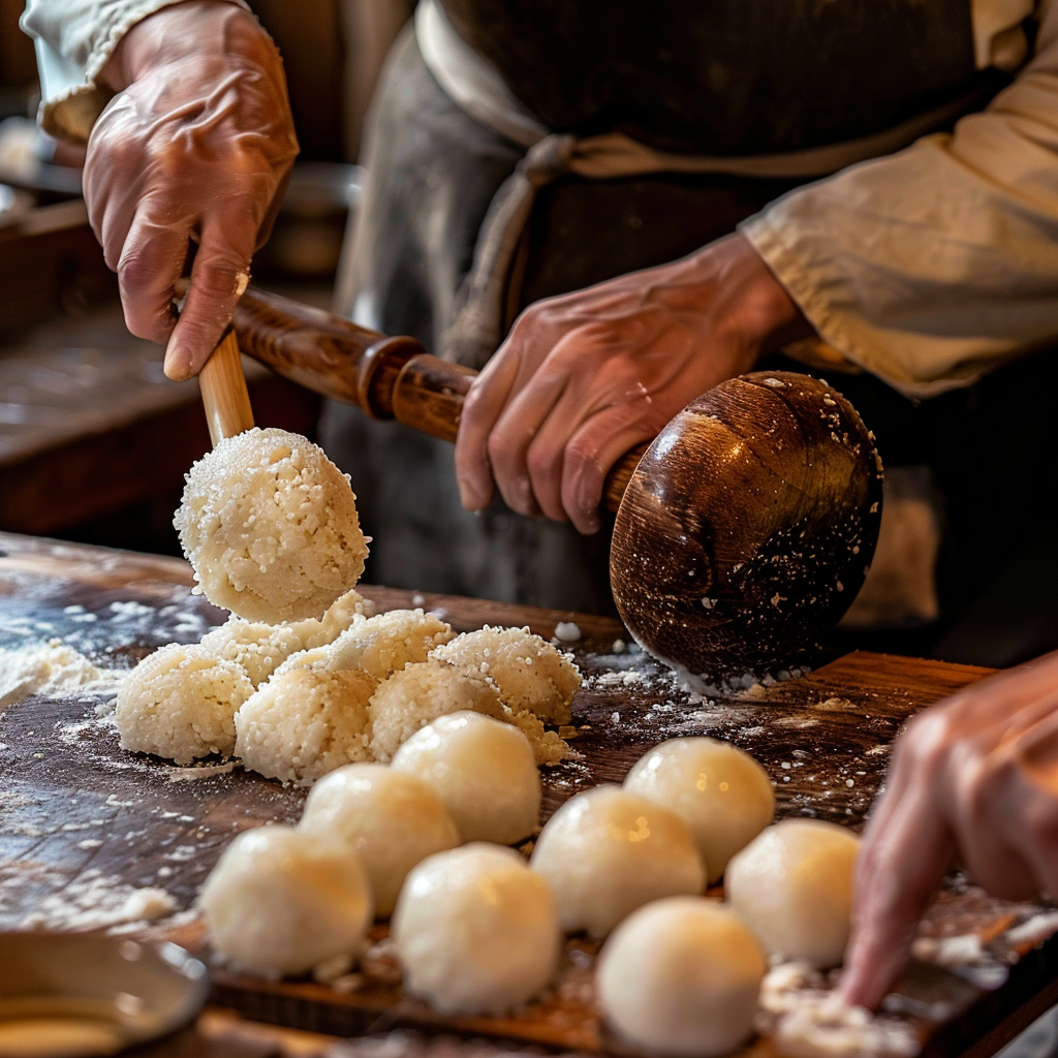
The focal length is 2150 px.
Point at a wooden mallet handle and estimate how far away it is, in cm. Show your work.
Position in the image: (369, 369)
Edges: (236, 312), (629, 477)
Span in the image = √((629 − 236)² + (477 − 312)²) = 426 px
Actual span ≈ 21.5 cm
Depth = focal length × actual span ÷ span in the image = 2150 × 21.5 ÷ 426 = 108.5 cm
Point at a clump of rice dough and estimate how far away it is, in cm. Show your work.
Position in the image: (271, 527)
Edges: (220, 442), (321, 614)
Span in the image = √((321 − 220)² + (614 − 442)²) = 199 px
Actual span ≈ 8.9 cm
Depth = focal length × actual span ÷ span in the image = 2150 × 8.9 ÷ 199 = 96.2 cm
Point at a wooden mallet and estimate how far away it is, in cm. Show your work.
Position in the image: (679, 500)
Edges: (235, 315), (865, 574)
Span in the image = √((865 − 235)² + (574 − 315)²) = 681 px
Actual span ≈ 30.1 cm
Depth = focal length × actual span ÷ span in the image = 2150 × 30.1 ÷ 681 = 95.0 cm
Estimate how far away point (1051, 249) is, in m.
1.107
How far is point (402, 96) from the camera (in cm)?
136.0
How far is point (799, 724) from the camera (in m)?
0.971
